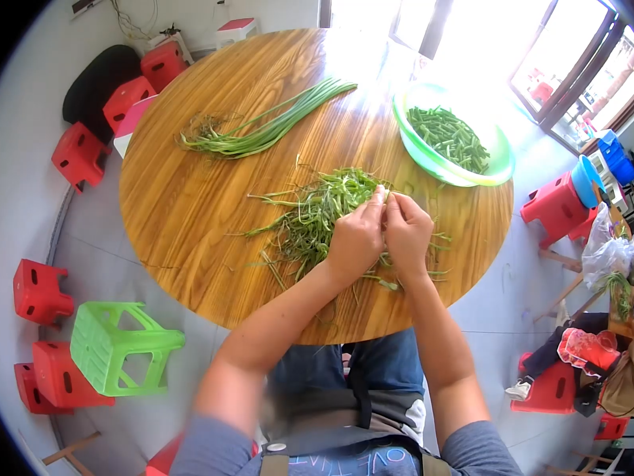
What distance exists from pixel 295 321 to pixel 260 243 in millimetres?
152

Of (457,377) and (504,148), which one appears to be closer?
(457,377)

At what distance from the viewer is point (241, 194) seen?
0.427m

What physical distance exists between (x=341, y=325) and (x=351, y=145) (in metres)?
0.347

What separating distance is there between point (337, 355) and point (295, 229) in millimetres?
338

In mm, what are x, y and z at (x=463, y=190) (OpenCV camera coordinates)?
(315, -104, 449)

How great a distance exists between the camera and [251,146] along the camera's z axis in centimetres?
45.3

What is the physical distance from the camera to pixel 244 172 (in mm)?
441

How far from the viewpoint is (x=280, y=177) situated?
1.439 ft

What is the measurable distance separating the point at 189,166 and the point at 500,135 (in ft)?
2.300

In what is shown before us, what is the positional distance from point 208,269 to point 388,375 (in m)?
0.439

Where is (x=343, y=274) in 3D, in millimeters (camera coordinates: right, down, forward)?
(32, 45, 294)

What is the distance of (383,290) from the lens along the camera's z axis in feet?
1.219

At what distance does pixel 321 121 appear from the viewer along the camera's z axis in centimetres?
49.5

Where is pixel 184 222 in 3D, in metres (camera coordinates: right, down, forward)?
(-0.245, -0.029, 0.401)

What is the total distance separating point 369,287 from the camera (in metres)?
0.375

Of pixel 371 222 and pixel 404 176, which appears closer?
pixel 371 222

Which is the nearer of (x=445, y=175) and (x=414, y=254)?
(x=414, y=254)

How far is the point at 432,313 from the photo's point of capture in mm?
282

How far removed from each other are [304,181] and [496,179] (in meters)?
0.369

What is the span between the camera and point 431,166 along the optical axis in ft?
1.377
